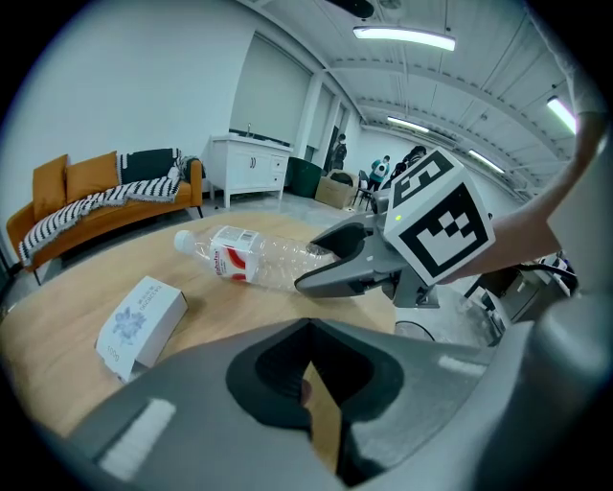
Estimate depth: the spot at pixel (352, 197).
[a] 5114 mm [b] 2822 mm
[b]
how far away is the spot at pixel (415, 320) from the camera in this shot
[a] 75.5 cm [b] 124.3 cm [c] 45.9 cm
[a]
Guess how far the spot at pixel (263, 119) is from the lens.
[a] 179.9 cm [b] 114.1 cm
[a]
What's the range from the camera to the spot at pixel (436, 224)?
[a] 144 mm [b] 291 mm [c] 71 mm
[c]
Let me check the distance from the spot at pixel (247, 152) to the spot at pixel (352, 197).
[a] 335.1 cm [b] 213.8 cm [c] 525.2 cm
[b]
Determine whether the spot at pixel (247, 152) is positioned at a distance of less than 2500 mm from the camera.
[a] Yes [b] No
[a]
